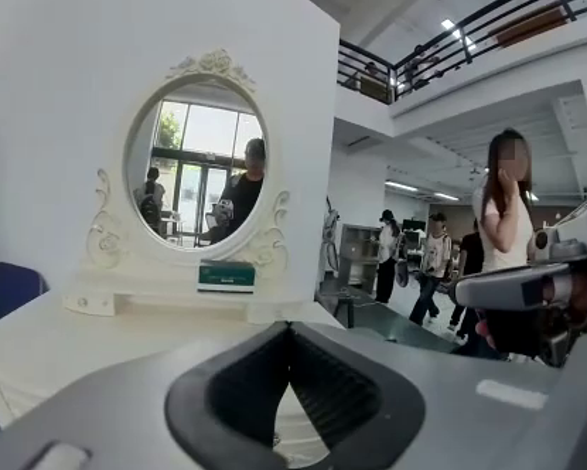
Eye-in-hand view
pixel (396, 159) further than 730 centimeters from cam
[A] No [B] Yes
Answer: [A]
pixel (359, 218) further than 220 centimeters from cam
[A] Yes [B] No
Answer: [A]
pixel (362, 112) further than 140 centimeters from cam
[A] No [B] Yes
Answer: [B]
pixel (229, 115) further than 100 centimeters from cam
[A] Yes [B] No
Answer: [B]
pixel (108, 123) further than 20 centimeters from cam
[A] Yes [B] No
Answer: [A]
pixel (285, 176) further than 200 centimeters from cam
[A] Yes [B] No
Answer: [B]
